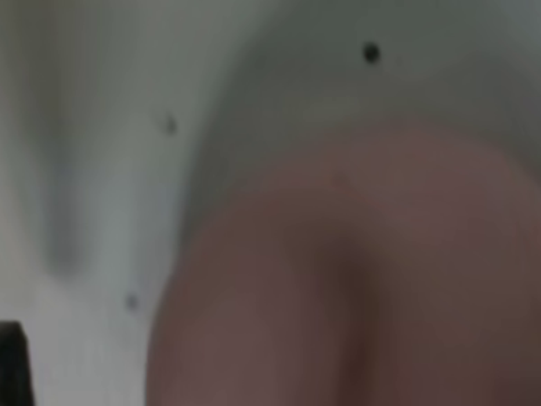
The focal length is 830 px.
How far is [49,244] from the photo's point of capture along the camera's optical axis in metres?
0.15

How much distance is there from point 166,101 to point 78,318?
4.5cm

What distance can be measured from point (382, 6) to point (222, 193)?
41 mm

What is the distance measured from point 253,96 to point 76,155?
0.107 feet

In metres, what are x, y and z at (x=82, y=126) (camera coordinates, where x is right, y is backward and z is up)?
(-0.032, -0.143, 0.013)

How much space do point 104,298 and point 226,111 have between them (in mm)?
42

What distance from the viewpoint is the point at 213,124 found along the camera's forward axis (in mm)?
140

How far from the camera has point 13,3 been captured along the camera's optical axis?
138 mm

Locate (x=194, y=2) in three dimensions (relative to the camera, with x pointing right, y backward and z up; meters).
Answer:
(-0.012, -0.133, 0.032)

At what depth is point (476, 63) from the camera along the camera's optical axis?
5.13 inches

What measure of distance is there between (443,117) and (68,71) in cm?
6.2

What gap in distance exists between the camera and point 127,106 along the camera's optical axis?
14.1 cm

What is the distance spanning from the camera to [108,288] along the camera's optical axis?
153 mm

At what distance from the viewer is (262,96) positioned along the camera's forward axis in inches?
5.39

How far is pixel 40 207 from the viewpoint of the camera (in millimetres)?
149

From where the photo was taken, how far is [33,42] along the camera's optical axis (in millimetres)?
139

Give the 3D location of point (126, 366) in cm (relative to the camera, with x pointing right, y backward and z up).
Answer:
(-2.6, -15.7, -3.0)
